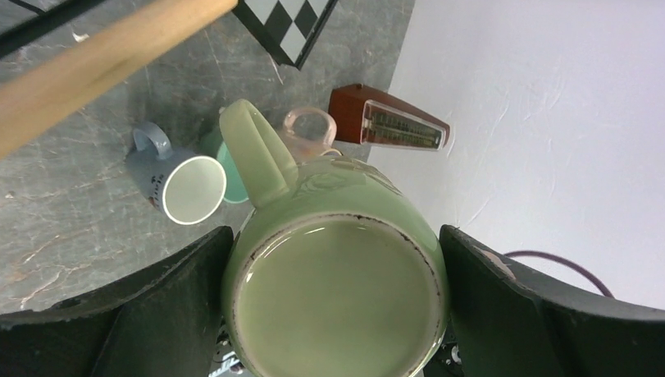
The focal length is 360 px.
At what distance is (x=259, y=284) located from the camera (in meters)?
0.113

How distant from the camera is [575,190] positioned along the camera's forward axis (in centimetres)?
65.2

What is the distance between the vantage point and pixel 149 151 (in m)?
0.333

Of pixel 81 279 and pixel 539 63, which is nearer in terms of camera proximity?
pixel 81 279

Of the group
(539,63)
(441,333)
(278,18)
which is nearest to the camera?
(441,333)

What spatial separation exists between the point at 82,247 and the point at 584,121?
2.607 feet

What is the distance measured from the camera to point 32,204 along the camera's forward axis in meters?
0.309

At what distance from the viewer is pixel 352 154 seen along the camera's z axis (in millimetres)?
761

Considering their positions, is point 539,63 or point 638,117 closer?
point 638,117

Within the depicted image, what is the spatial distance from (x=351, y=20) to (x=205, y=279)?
1.888ft

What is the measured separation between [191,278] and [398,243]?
0.204 ft

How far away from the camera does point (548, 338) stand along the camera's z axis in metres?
0.067

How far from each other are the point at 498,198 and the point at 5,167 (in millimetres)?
744

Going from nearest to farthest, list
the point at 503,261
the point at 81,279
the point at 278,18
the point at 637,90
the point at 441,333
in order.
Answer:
the point at 503,261 → the point at 441,333 → the point at 81,279 → the point at 278,18 → the point at 637,90

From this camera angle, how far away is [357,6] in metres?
0.588

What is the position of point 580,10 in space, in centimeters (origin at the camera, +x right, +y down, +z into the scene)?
(46.1, -33.1, 64.0)

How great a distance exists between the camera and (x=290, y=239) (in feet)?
0.363

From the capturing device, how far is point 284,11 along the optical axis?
414 mm

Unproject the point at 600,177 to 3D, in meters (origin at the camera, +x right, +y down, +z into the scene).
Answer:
(0.492, -0.021, 0.632)

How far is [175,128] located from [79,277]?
0.180 metres

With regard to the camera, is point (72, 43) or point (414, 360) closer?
point (414, 360)

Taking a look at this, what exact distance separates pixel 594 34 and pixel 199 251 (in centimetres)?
79.7

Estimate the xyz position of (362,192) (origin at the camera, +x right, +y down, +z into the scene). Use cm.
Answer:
(1.0, 0.1, 12.1)
